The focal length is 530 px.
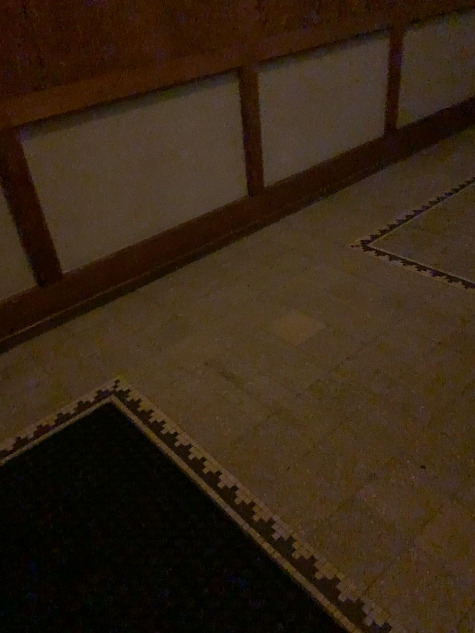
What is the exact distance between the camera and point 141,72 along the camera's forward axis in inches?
88.8

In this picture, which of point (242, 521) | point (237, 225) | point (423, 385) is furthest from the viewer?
point (237, 225)

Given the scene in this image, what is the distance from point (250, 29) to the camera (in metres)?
2.55

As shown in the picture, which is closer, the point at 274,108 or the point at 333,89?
the point at 274,108

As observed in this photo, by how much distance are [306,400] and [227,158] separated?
1473mm

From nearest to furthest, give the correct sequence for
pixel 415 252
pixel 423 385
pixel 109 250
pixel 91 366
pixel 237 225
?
1. pixel 423 385
2. pixel 91 366
3. pixel 109 250
4. pixel 415 252
5. pixel 237 225

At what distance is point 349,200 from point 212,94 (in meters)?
1.17

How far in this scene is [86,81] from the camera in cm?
212

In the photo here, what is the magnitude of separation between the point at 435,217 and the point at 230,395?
178cm

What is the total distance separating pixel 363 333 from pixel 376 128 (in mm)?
1901

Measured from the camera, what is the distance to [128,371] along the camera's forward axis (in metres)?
2.13

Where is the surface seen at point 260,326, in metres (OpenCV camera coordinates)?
(0.10, 0.07, 2.31)

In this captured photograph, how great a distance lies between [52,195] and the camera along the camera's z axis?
2236 mm

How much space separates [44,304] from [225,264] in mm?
931

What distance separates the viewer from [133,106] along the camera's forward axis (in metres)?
2.31

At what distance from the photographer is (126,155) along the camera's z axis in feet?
7.85

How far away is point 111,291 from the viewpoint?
259 centimetres

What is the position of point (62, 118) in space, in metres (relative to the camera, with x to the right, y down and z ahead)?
(-0.70, -0.77, 2.12)

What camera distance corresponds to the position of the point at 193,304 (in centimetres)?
250

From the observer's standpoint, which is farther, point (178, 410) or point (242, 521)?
point (178, 410)

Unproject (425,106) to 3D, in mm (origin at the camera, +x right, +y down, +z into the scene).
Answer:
(1371, -1475, 3818)

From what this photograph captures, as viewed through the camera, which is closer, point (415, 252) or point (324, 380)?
point (324, 380)

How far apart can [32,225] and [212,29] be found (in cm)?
121
